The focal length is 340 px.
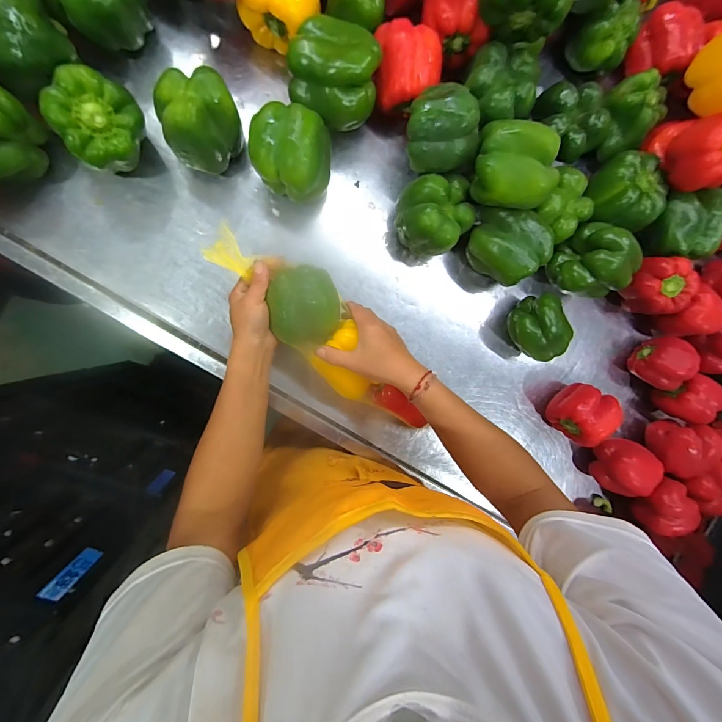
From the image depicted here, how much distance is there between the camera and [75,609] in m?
0.357

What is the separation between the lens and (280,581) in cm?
22.0

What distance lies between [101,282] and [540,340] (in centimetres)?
60.8

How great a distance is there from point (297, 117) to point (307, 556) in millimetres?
445

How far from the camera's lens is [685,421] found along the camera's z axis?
545 millimetres

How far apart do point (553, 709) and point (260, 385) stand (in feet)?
1.179

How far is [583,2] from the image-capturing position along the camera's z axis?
445 mm

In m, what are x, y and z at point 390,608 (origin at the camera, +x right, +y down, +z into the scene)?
(0.018, 0.154, 0.214)

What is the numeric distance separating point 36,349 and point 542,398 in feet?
5.267

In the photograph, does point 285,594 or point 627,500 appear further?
point 627,500

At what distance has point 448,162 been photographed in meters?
0.421

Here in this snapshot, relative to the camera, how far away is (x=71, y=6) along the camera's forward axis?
366mm

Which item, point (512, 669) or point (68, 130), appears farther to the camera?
point (68, 130)

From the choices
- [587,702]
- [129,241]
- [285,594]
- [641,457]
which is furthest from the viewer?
[641,457]

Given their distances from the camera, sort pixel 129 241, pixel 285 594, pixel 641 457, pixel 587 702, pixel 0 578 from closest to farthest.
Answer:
pixel 587 702
pixel 285 594
pixel 0 578
pixel 129 241
pixel 641 457

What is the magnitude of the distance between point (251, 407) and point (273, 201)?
0.295 m

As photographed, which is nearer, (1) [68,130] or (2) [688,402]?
(1) [68,130]

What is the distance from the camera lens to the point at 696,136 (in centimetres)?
41.6

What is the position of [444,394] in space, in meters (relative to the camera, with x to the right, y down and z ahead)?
(0.095, 0.038, 0.390)

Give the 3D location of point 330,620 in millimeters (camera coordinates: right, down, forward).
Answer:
(-18, 156, 206)

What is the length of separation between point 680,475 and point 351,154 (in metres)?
0.705

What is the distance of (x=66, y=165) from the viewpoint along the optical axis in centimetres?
44.1

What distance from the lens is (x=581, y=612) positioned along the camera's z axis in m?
0.212
